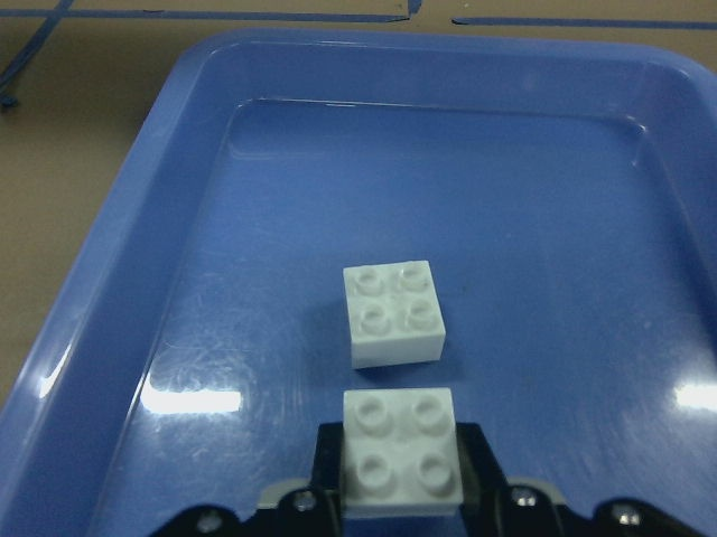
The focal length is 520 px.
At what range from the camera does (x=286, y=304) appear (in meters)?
0.20

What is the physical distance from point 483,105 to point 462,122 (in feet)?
0.05

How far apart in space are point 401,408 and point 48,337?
11.0cm

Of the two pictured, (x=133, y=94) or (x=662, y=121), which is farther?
(x=133, y=94)

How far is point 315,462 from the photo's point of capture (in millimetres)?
128

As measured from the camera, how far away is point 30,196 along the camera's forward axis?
0.24 m

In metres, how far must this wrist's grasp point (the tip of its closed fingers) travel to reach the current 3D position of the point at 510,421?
0.04

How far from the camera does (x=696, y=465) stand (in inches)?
6.48

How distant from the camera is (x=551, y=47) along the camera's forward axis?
25.8cm

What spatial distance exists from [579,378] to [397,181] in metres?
0.12

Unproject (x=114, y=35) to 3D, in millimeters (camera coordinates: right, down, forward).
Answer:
(-159, -146, 327)

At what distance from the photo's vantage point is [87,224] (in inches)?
9.02

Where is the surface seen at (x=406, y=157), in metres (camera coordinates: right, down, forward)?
(0.020, -0.053, 0.254)

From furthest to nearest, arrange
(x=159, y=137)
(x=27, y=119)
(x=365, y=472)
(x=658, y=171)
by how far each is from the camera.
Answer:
(x=27, y=119) > (x=658, y=171) > (x=159, y=137) > (x=365, y=472)

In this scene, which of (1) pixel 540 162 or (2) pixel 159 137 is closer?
(2) pixel 159 137

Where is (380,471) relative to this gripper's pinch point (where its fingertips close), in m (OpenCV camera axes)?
(-0.007, -0.006, -0.024)

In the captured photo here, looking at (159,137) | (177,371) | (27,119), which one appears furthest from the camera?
(27,119)

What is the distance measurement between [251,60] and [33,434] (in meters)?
0.20

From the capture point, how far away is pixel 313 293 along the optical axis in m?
0.20

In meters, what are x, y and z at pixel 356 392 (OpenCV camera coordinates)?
(-0.002, 0.037, 0.150)

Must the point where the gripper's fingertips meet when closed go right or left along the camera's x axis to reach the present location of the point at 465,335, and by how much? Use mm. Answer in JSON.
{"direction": "right", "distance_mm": 27}

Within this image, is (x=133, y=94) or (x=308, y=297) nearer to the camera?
(x=308, y=297)

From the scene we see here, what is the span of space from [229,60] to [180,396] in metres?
0.17

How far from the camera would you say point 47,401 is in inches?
5.83

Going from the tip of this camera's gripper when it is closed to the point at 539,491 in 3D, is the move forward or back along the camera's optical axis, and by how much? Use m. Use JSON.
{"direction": "back", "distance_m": 0.052}

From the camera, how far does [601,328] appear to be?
19.6 centimetres

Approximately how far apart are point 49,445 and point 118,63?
0.24 m
